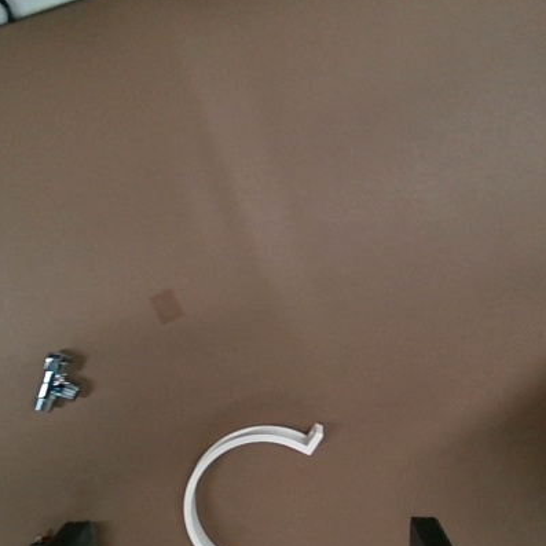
### fingertips to the white curved strip near (301, 442), forward component along the gripper's pointing direction only (centimeters)?
35.4 cm

### Lateral shift needed to align the end effector with the white curved strip near (301, 442) (centimeters)?
Right by 2.2 cm

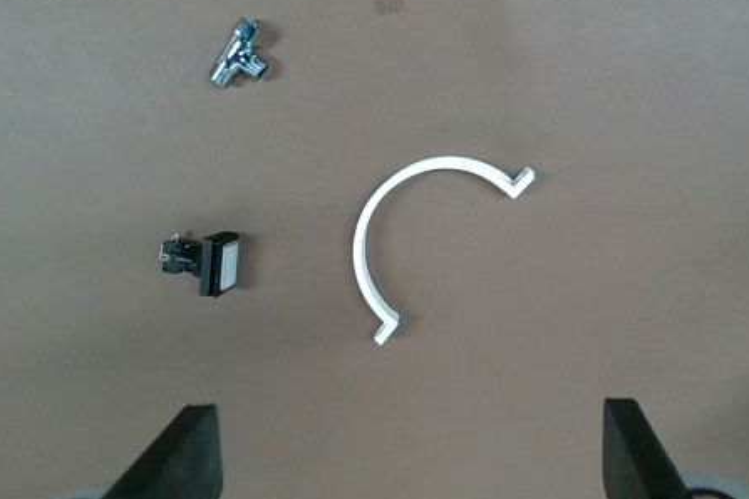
### fingertips to the white curved strip near (438, 163), forward component along the gripper's pointing direction only (centimeters)?
39.1 cm

